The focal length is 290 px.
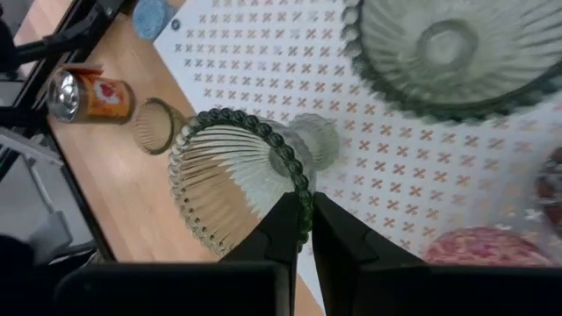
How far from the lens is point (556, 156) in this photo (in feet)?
0.412

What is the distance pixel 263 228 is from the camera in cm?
7.4

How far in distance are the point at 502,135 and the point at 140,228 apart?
51.7 centimetres

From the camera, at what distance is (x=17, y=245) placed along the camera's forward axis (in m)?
0.727

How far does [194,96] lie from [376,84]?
6.78 inches

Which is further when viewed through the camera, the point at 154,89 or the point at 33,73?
the point at 33,73

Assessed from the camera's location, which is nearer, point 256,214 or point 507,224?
point 256,214

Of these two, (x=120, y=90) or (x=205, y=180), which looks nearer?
(x=205, y=180)

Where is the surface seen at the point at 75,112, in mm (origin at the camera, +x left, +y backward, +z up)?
(292, -401, 64)

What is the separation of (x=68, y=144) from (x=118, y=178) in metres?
0.155

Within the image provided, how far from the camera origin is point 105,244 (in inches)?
21.13

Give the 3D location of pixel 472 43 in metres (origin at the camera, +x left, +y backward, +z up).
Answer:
(-0.083, -0.121, 0.049)

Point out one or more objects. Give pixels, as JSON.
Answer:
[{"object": "ribbed olive-clear glass cup", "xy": [237, 179]}]

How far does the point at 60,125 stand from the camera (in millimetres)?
566

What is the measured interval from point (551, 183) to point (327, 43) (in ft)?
0.446

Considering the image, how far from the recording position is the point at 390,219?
0.176 m

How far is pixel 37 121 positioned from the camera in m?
0.574

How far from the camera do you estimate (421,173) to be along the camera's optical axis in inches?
6.59
